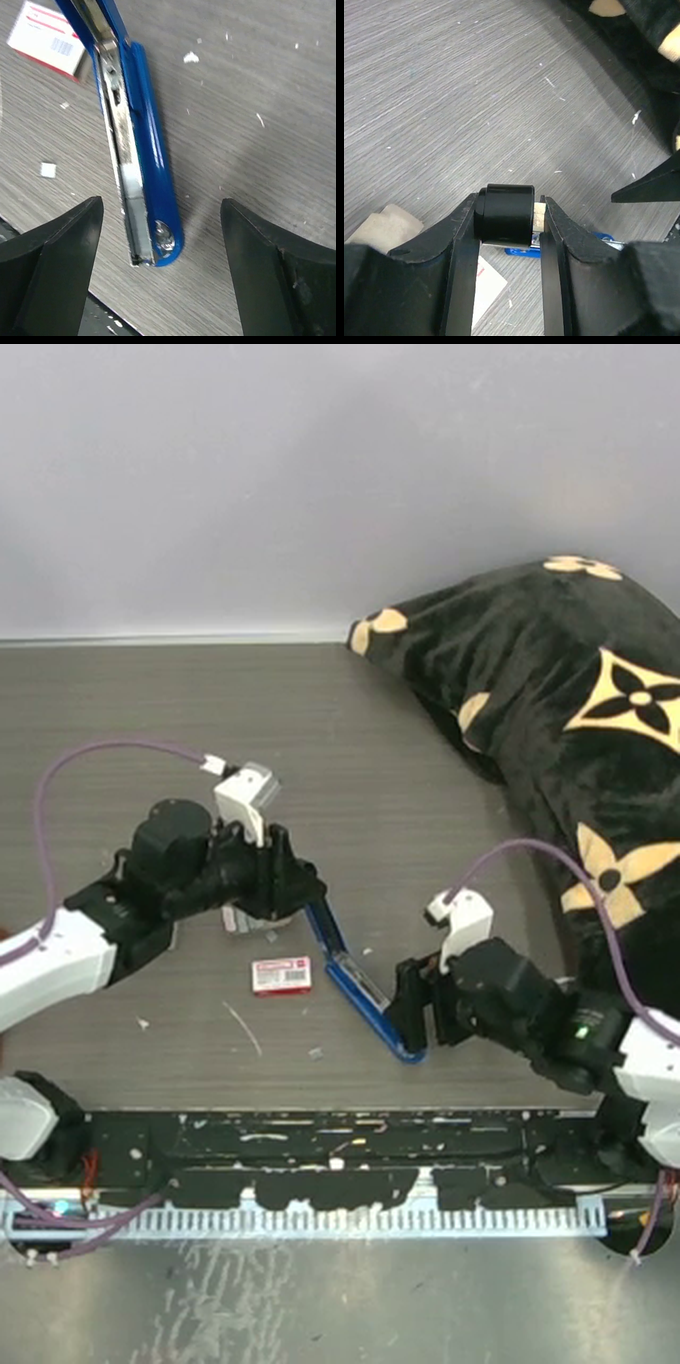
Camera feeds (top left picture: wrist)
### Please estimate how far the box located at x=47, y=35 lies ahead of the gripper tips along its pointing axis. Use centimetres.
For the fingertips to be even with the box located at x=47, y=35, the arm must advance 13 cm.

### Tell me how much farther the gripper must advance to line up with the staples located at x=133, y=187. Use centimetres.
The approach-axis offset between the TCP and the staples located at x=133, y=187 is 2 cm.

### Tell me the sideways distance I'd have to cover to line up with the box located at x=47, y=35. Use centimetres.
Seen from the wrist camera, the box located at x=47, y=35 is offset from the fingertips by 9 cm left.

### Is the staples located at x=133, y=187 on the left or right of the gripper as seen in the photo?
The lateral correction needed for the staples located at x=133, y=187 is to the left.

